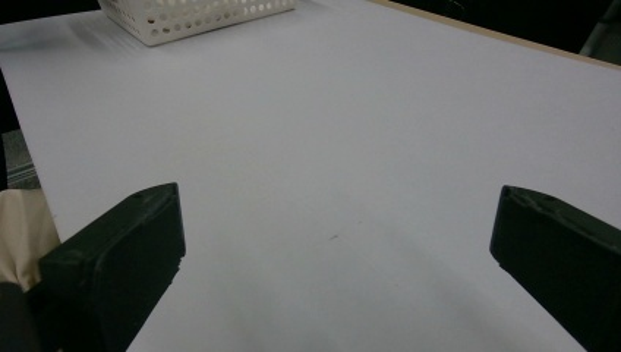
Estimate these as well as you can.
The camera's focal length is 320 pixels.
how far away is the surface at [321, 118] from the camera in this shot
About 275 millimetres.
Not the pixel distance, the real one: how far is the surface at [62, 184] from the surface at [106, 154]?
About 35 millimetres.
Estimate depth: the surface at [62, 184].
About 214 millimetres.
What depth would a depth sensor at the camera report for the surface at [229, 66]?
About 347 millimetres.
